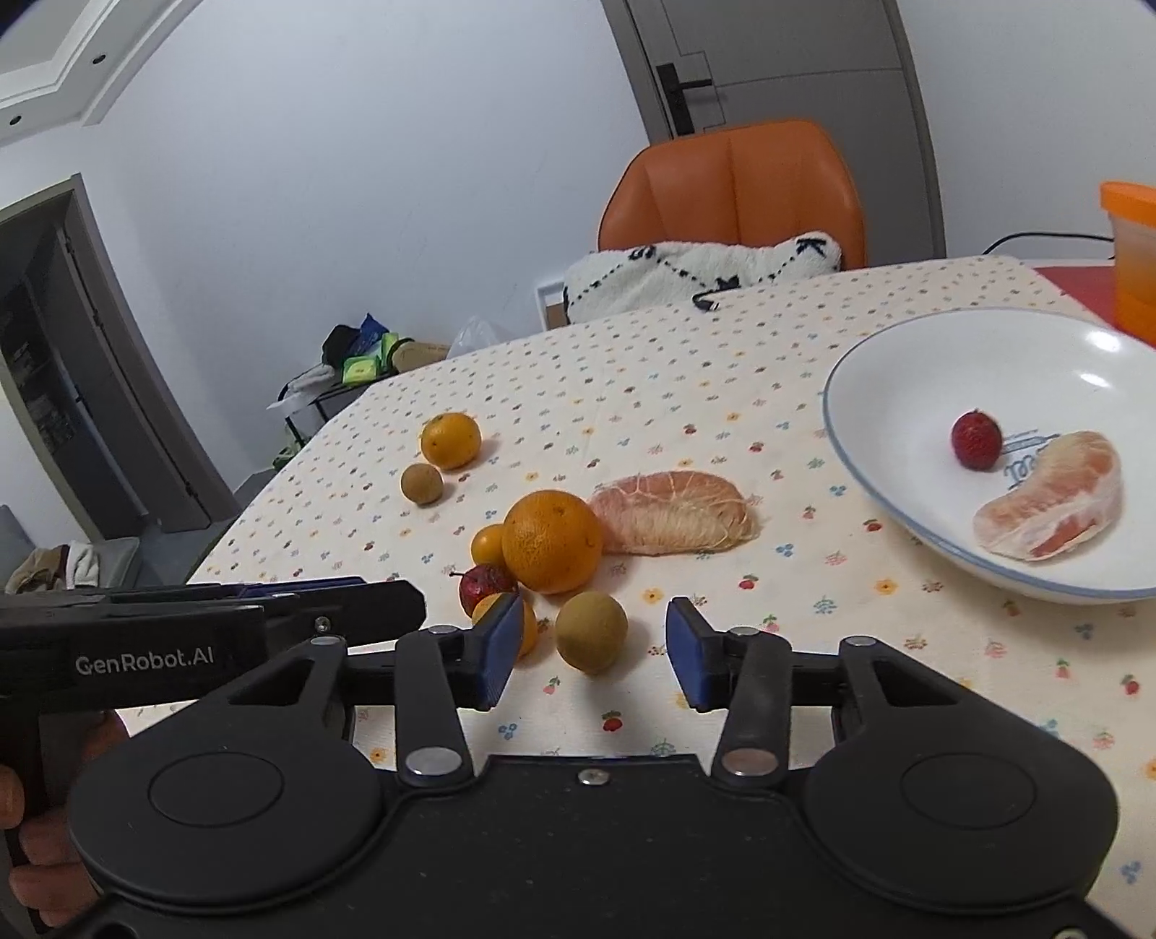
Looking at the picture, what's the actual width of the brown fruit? Looks like 25mm.
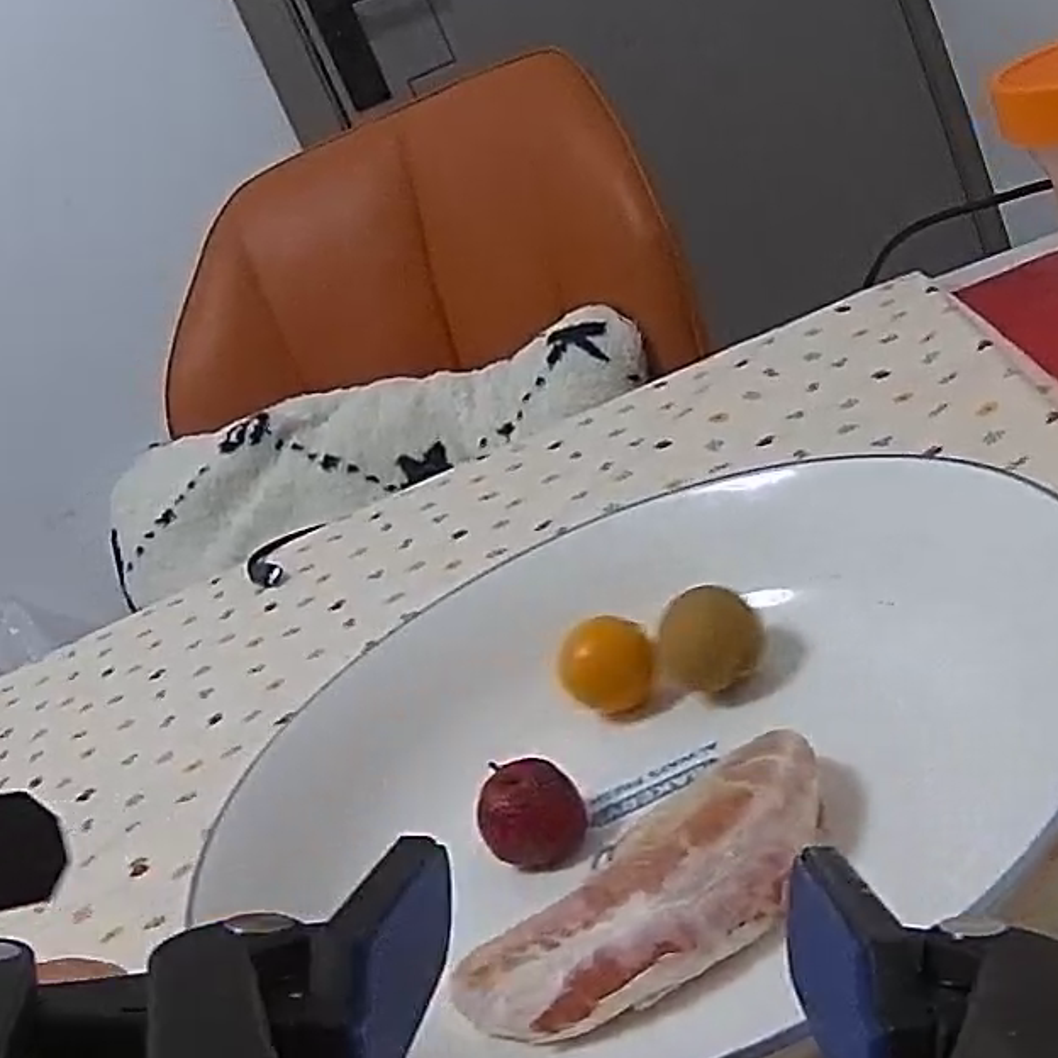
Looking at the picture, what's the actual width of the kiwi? Looks like 25mm.
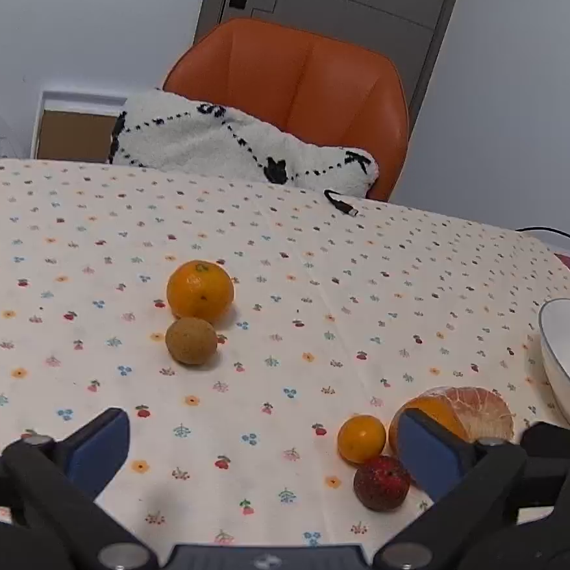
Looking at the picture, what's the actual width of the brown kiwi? Looks like 27mm.
